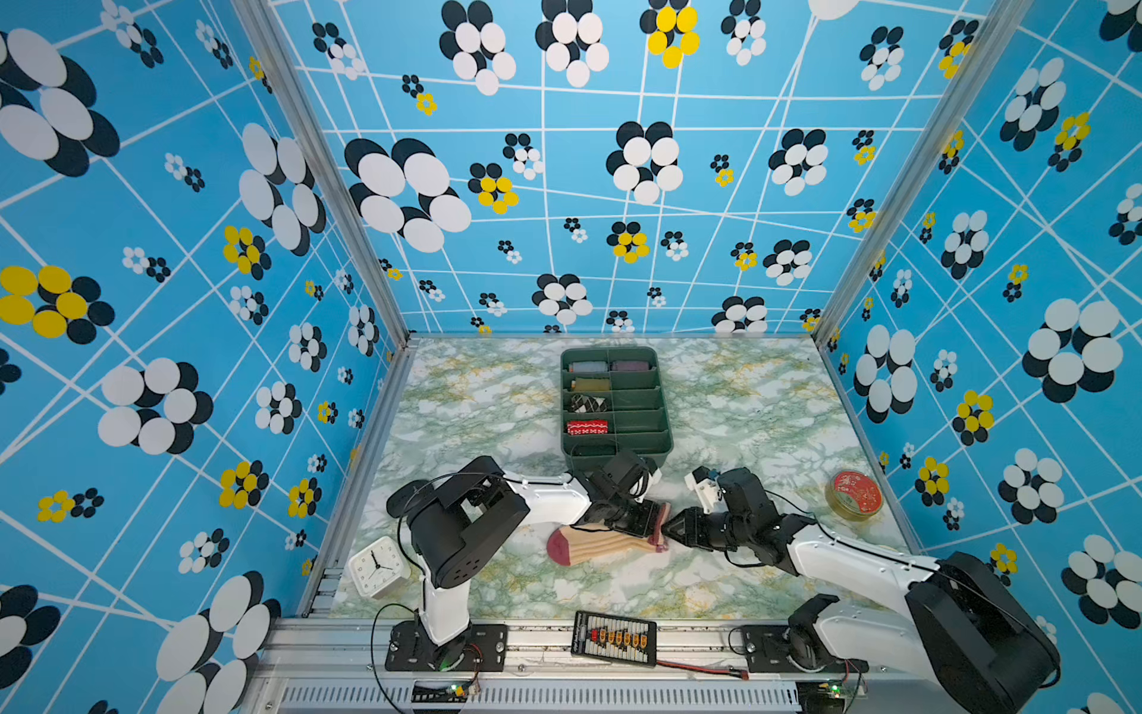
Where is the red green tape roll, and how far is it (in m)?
(857, 491), 0.895 m
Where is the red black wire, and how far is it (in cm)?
(669, 664), 72.8 cm
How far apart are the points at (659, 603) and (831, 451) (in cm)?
52.9
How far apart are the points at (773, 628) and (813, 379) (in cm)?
62.1
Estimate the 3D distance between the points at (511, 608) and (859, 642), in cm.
54.5
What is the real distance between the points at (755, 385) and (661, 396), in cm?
28.7
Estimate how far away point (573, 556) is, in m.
0.848
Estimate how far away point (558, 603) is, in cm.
80.2
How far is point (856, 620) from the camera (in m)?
0.586
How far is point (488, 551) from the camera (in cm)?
49.4
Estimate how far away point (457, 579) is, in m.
0.487
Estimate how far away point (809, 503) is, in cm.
91.8
